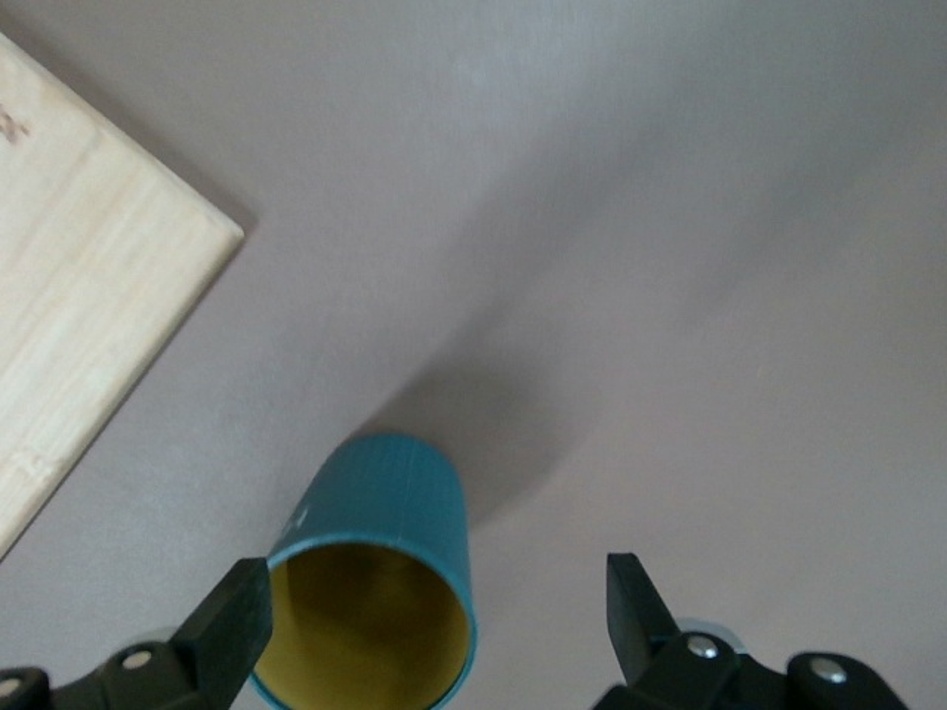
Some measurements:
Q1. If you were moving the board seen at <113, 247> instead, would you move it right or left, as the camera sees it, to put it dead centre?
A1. Right

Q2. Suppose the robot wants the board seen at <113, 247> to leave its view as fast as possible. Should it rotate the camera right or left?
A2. Right

